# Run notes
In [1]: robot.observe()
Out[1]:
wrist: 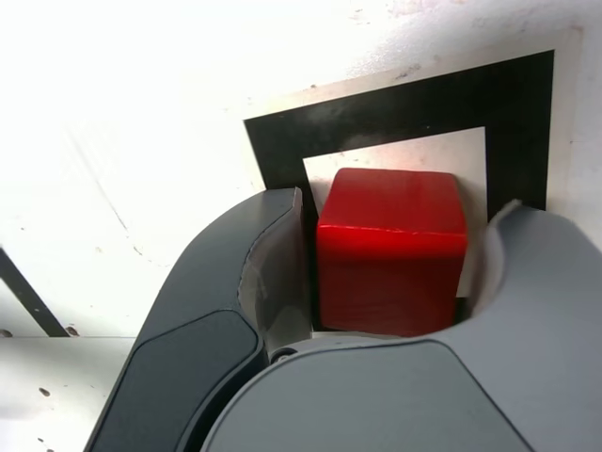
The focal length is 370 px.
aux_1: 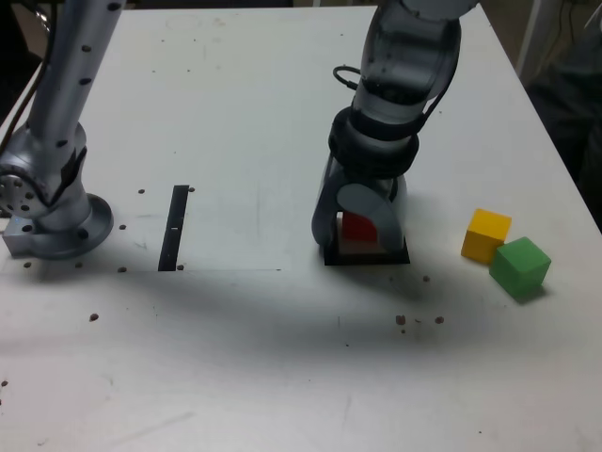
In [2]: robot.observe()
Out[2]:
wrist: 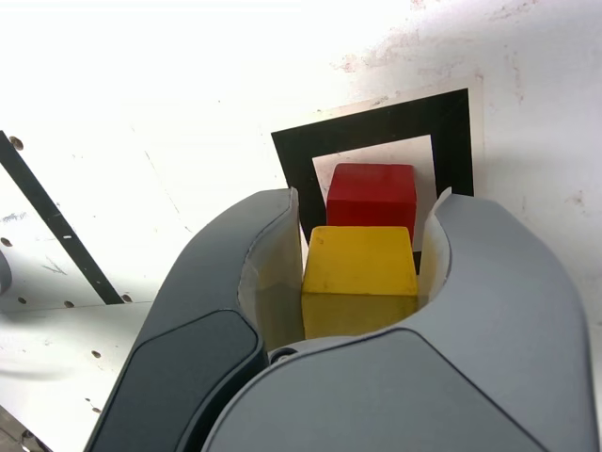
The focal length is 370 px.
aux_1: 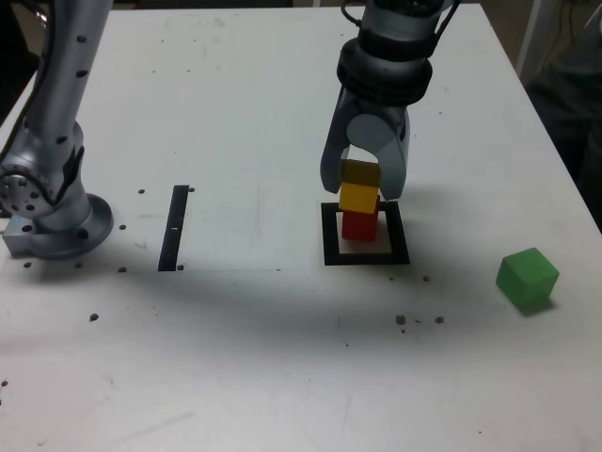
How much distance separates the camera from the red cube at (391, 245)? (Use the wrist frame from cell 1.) 100 mm
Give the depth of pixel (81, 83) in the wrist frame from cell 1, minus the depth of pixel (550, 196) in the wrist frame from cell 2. -43 mm
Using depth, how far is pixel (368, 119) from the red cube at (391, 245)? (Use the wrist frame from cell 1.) 47 mm
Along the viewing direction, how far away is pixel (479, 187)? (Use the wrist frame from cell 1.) 126 mm
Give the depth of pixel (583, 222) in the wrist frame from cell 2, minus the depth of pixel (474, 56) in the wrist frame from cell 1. 82 mm
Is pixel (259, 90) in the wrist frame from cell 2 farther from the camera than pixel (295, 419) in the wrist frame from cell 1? yes
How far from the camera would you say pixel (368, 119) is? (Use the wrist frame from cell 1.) 123 mm
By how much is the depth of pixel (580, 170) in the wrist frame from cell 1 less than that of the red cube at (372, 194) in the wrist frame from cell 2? 51 mm
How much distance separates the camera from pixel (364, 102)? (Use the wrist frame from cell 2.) 178 mm
